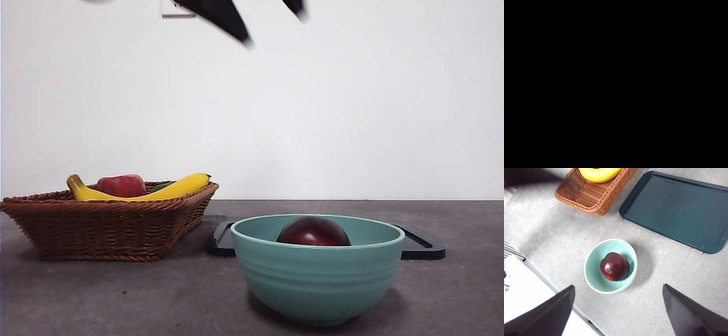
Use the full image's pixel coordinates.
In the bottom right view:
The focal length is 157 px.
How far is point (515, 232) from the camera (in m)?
0.59
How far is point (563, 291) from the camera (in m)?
0.11
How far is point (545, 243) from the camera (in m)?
0.51
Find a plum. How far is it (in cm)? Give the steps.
Location: (615, 266)
Edge pixels: (601, 260), (628, 274)
Apparent span = sqrt((628 - 601)^2 + (274 - 260)^2) = 30 px
Physical span ≈ 6.5 cm
Depth = focal length * physical span / apparent span = 157 * 6.5 / 30 = 34.0 cm
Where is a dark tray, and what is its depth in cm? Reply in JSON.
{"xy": [679, 210], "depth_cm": 38.1}
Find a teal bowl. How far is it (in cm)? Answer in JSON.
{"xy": [592, 280], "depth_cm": 34.3}
